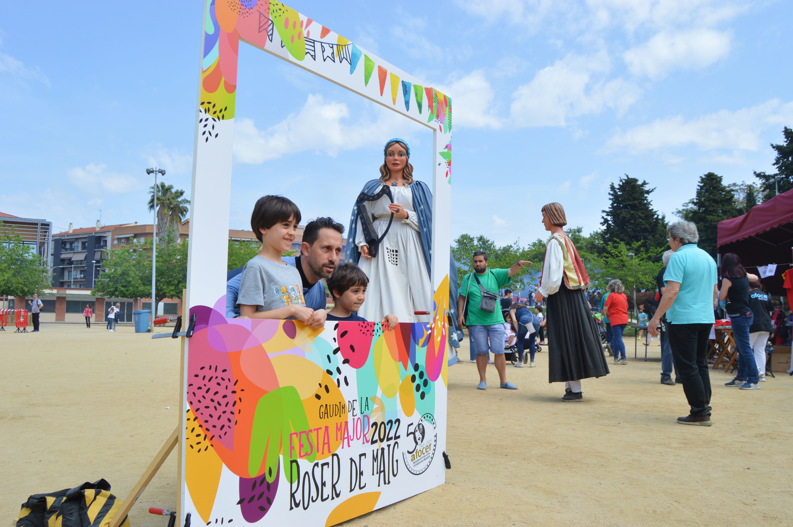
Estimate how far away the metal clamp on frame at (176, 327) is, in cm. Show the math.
Edge pixels: (151, 336), (193, 333)
Physical size: about 15.6 cm
Size in the image = sqrt((193 - 151)^2 + (336 - 333)^2) = 42 px
Focal length: about 510 px
Depth = focal length * physical size / size in the image = 510 * 15.6 / 42 = 189.4 cm
